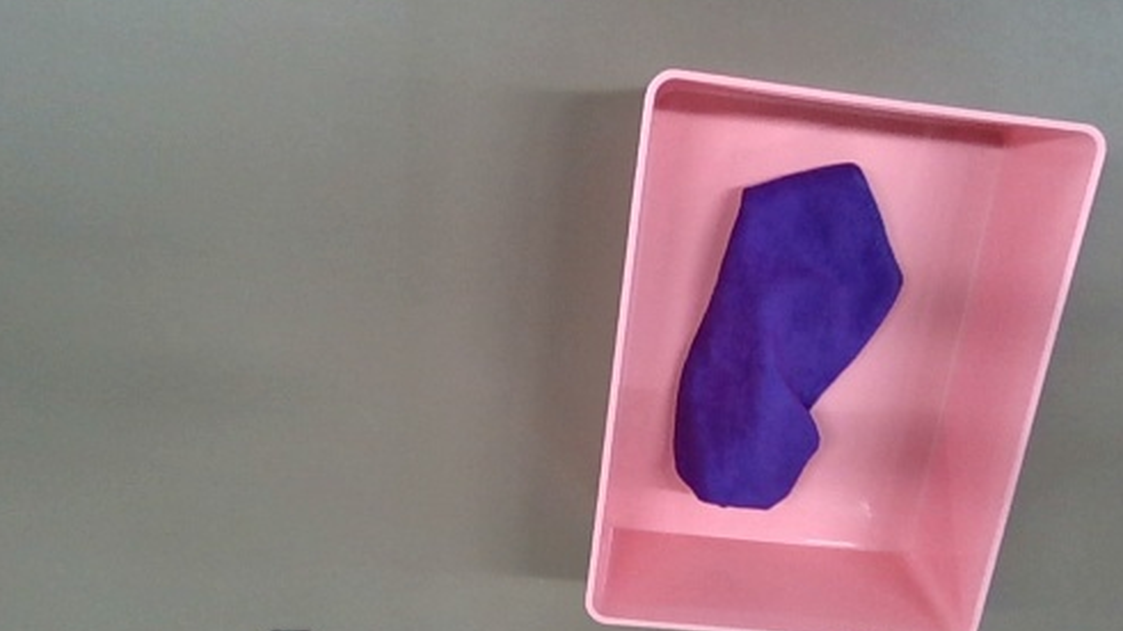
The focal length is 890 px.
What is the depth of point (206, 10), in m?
0.515
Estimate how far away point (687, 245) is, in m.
0.565
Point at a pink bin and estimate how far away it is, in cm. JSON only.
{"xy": [879, 547], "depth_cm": 63.3}
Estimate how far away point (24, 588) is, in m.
0.623
